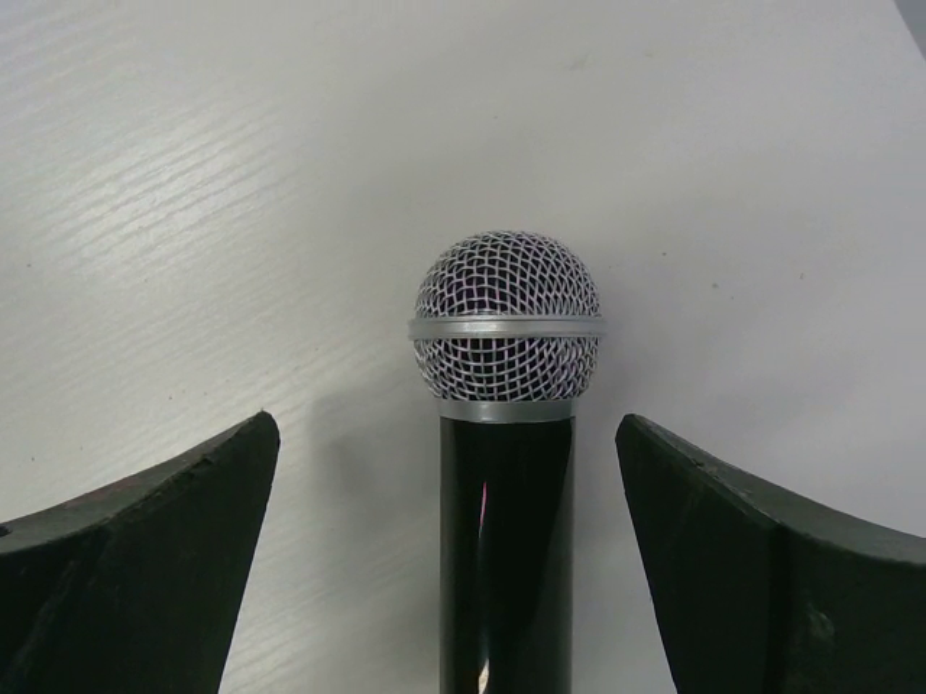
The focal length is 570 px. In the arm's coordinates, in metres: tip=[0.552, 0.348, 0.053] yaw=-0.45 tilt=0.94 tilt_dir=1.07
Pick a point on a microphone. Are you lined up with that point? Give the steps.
Microphone: pixel (507, 328)
Where the gripper would land if it went straight down: (448, 428)
Error right in the picture ≈ 0.011 m
Error up in the picture ≈ 0.023 m
Picture right, in the arm's axes = (cos(yaw), sin(yaw)) = (cos(-0.45), sin(-0.45)) = (0.900, -0.435)
Picture up, in the arm's axes = (-sin(yaw), cos(yaw)) = (0.435, 0.900)
Move = error right × picture right + error up × picture up = 0.011 × (0.900, -0.435) + 0.023 × (0.435, 0.900) = (0.020, 0.016) m
Target = tip + move = (0.552, 0.348) + (0.020, 0.016) = (0.572, 0.364) m
Length of the move = √(0.020² + 0.016²) = 0.026 m
Lined up (within 0.02 m)? 0.026 ≥ 0.02, so no
